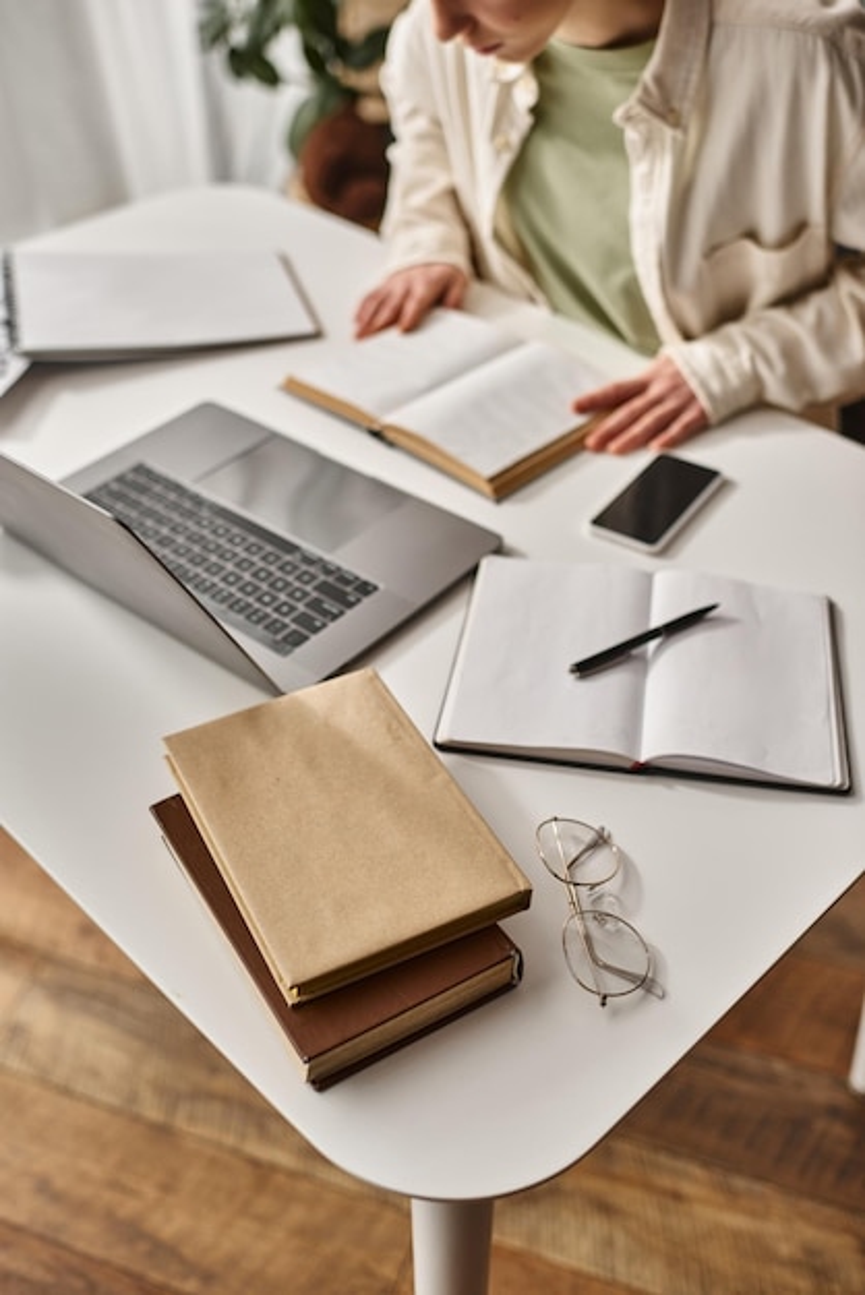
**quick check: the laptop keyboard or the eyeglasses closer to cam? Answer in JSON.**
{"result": "eyeglasses"}

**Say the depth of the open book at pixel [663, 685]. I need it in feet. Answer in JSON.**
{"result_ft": 4.5}

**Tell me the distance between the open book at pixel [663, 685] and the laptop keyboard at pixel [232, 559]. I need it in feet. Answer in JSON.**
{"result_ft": 1.2}

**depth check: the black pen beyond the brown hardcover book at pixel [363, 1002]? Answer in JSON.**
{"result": true}

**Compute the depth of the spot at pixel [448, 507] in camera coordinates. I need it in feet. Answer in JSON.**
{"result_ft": 5.2}

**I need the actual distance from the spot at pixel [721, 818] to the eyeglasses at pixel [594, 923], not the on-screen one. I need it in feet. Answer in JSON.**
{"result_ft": 0.4}

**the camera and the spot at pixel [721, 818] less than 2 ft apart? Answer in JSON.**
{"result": false}

